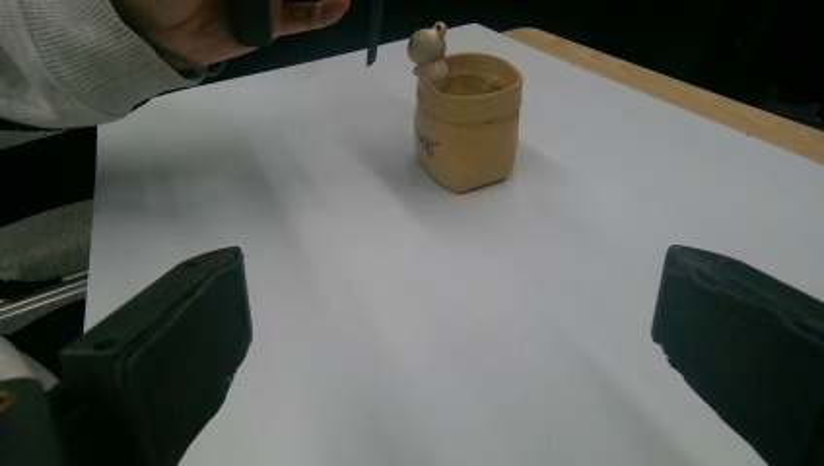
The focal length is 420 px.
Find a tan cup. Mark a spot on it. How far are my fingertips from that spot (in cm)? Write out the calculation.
Where the fingertips would meet: at (444, 257), depth ≈ 11.2 cm
Tan cup: at (467, 119), depth ≈ 27.5 cm
Forward = object depth - fingertip depth = 27.5 - 11.2 = 16.3 cm
Right of the fingertips ≈ 2.8 cm
Down from the fingertips ≈ -8.0 cm
Distance = sqrt(forward^2 + right^2 + down^2) = sqrt(16.3^2 + 2.8^2 + (-8.0)^2) = 18.4 cm
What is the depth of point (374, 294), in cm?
25.0
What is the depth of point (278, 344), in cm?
22.7
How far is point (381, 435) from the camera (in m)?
0.19
